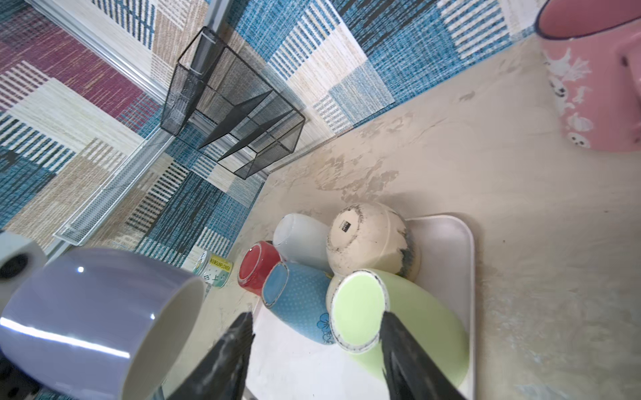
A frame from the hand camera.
Is the tray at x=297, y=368 beyond where the jaws end up after a 10 centimetres advance along their pointing direction?
(a) No
(b) Yes
Answer:
b
Which way should you move, and how far in each direction, so you point directly at the pink mug at x=582, y=70?
(a) 18.6 centimetres right, 9.3 centimetres up
(b) 18.6 centimetres left, 9.3 centimetres down
(c) 18.6 centimetres right, 9.3 centimetres down
(d) 18.6 centimetres left, 9.3 centimetres up
Answer:
a
Horizontal alignment with the red mug at x=261, y=257 requires moving which way, left or right?
(a) left
(b) right
Answer:
a
Say the depth of the pink mug at x=582, y=70.
(a) 23.2 centimetres
(b) 15.9 centimetres
Answer:
b
